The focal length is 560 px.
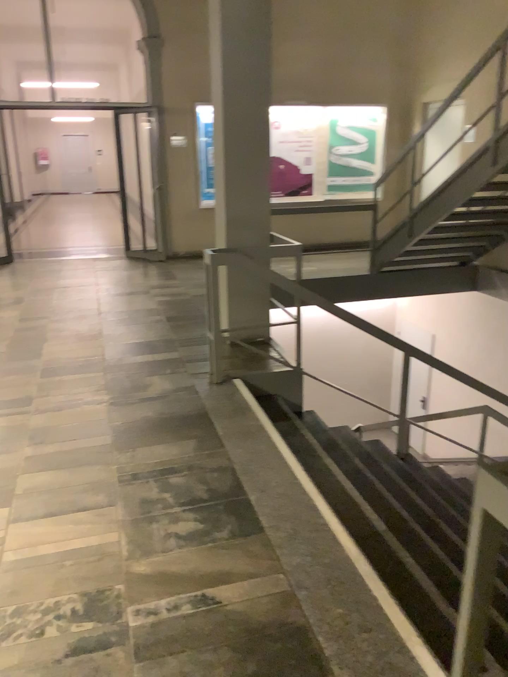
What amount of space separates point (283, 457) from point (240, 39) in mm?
2962

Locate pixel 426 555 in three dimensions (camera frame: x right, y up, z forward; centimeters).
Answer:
(81, -106, 264)

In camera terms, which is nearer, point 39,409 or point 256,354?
point 39,409

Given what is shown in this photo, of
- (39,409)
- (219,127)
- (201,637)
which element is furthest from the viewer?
(219,127)

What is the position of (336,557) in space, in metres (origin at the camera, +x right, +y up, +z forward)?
(0.32, -0.88, 2.17)

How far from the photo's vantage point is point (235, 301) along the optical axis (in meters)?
4.42

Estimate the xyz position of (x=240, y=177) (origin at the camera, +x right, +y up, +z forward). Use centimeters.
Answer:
(-9, 118, 431)

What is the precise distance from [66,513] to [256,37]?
339 centimetres

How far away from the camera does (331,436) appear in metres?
3.86

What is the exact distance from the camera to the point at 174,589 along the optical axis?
6.57 ft

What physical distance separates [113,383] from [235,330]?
106 centimetres

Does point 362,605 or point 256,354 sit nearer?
point 362,605

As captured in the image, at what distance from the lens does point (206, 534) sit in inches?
90.4

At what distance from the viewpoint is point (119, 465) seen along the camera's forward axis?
9.23ft

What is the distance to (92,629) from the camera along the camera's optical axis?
6.03ft

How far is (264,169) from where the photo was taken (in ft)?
14.1

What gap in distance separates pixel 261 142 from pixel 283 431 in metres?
2.19

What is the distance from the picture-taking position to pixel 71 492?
2.59 meters

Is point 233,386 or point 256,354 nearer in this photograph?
point 233,386

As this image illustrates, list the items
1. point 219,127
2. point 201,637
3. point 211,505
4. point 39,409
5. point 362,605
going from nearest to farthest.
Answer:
point 201,637 < point 362,605 < point 211,505 < point 39,409 < point 219,127

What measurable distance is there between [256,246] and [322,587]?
2.91 metres

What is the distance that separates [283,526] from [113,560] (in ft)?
2.27

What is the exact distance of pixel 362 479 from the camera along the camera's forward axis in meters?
3.29
